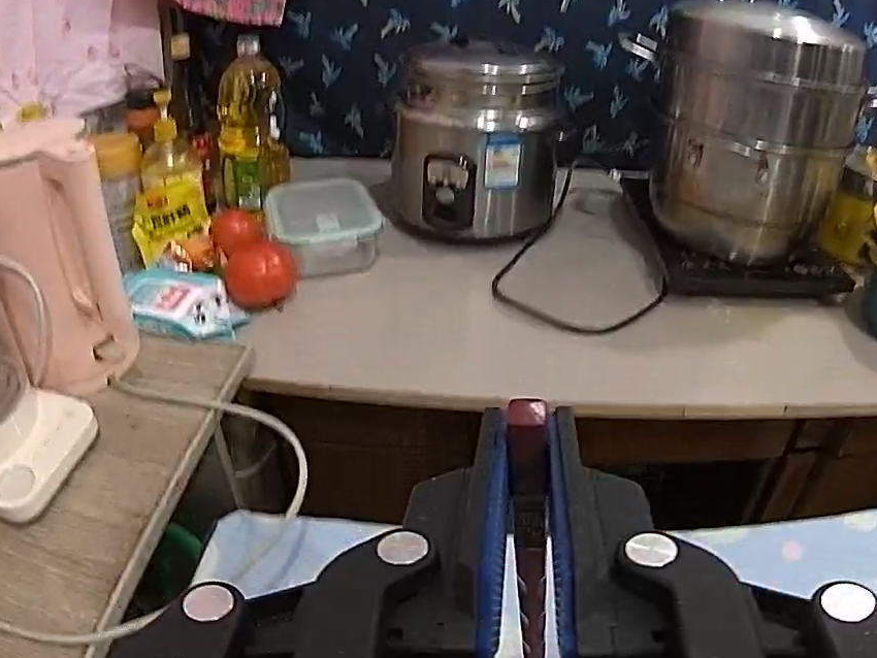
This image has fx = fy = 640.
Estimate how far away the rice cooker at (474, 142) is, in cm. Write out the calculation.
Real size ≈ 22.2 cm
Opposite edges: (395, 138), (556, 148)
Apparent size = √((556 − 395)² + (148 − 138)²) = 161 px
Depth = focal length × real size / apparent size = 640 × 22.2 / 161 = 88.2 cm
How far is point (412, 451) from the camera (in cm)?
79.0
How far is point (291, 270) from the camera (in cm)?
71.5
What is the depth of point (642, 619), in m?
0.069
